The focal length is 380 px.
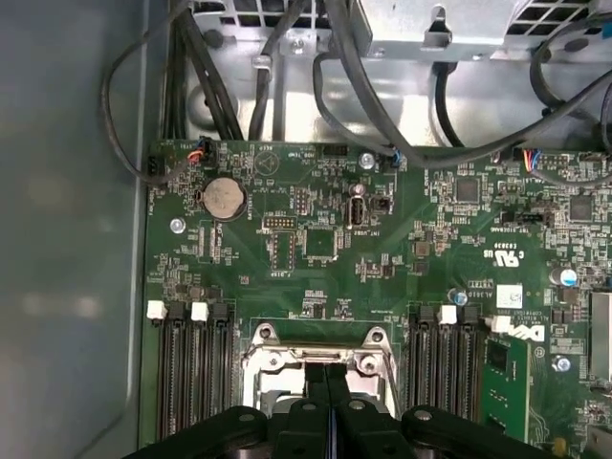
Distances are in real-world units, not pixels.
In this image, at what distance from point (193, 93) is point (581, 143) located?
21.4 cm

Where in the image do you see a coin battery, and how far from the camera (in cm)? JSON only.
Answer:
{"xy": [222, 198], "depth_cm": 18.6}

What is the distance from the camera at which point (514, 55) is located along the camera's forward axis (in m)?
0.210

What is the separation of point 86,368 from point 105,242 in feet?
0.167

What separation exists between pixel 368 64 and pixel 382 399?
6.91 inches

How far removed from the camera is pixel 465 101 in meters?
0.206

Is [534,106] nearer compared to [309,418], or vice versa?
[309,418]

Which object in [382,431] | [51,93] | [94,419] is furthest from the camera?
[94,419]

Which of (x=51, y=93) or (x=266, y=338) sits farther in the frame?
(x=266, y=338)

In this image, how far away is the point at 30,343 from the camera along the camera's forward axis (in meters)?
0.117

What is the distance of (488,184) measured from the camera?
0.628ft

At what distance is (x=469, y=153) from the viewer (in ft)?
0.599

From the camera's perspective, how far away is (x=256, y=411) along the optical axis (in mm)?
110

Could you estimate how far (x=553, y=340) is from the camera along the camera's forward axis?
0.189 meters

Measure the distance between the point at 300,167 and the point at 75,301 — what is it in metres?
0.115

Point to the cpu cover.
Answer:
(320, 356)

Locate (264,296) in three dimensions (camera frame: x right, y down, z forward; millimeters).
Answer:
(-20, 32, 190)

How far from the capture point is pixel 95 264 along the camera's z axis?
0.153 m

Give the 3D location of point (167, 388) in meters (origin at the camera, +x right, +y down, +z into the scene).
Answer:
(-0.067, 0.077, 0.187)
